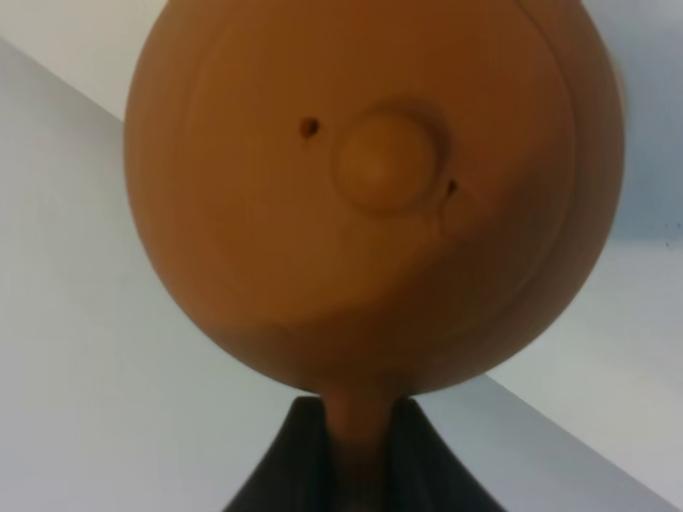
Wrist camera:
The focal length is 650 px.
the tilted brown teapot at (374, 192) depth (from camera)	89 millimetres
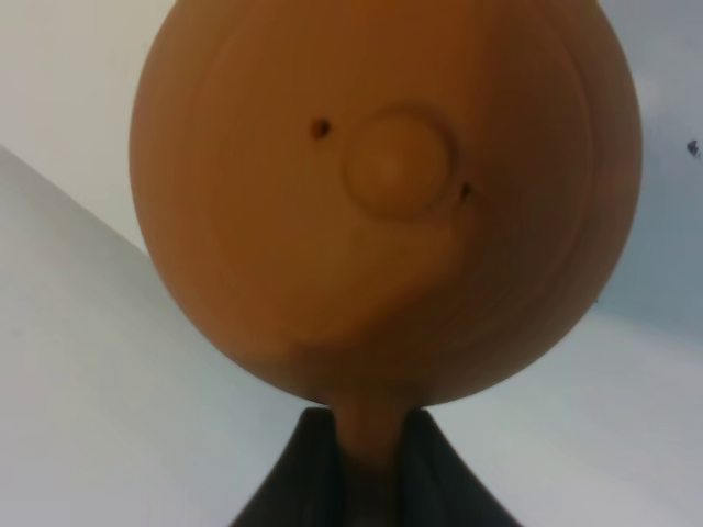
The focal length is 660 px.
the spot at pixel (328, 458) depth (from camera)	99 millimetres
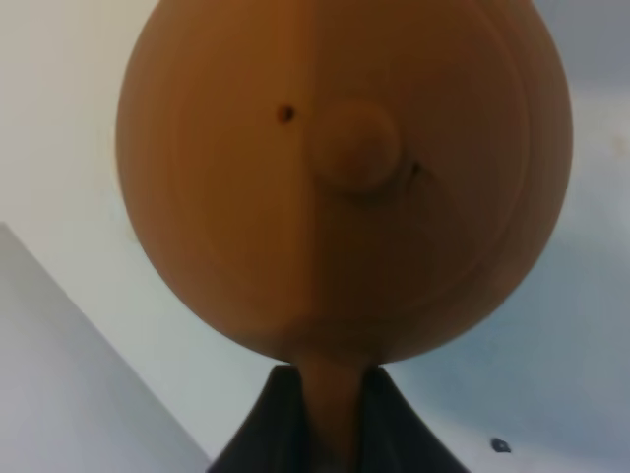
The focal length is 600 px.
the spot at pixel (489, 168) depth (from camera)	94 millimetres
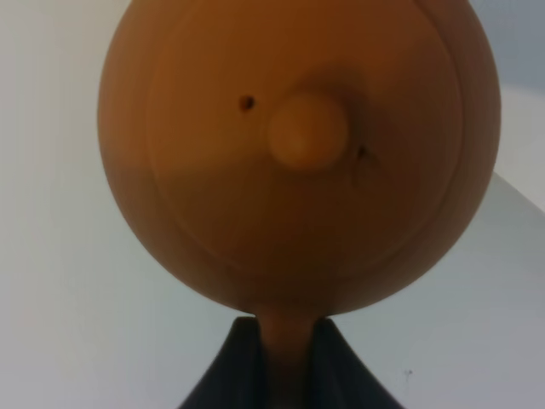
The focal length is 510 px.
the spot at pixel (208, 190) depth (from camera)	97 millimetres
